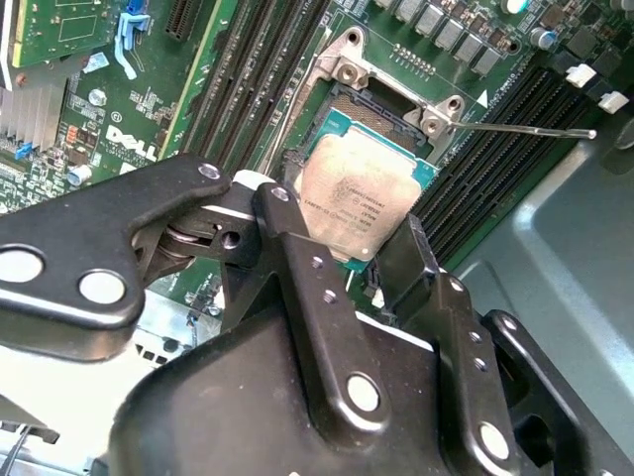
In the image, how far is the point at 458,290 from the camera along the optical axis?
0.118 meters

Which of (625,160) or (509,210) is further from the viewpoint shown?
(509,210)

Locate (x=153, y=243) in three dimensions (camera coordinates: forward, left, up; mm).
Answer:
(89, 37, -2)

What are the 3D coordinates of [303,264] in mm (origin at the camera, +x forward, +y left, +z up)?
(84, 3, -6)

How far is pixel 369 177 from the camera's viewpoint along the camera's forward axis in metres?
0.137

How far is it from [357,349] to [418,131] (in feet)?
0.465

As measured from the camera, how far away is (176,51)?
0.174 metres

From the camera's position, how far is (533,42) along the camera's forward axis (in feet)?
0.537

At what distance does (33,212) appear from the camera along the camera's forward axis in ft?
0.216

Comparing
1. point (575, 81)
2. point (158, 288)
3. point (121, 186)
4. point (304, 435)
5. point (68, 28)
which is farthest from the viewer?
point (158, 288)

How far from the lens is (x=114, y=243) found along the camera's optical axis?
0.226ft

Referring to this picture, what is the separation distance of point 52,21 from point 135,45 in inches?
2.34

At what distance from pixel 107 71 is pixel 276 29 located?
8.2 centimetres

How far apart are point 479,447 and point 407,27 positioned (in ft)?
0.524

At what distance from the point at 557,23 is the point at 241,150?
0.149 metres

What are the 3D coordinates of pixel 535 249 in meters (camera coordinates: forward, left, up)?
(0.188, -0.106, -0.007)

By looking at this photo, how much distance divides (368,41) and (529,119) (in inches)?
3.28

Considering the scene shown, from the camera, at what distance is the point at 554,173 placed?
7.79 inches

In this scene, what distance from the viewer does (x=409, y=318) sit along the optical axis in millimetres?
120

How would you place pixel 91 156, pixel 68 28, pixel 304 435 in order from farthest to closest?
pixel 91 156
pixel 68 28
pixel 304 435

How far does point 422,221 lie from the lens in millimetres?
214

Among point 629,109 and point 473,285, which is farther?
point 473,285
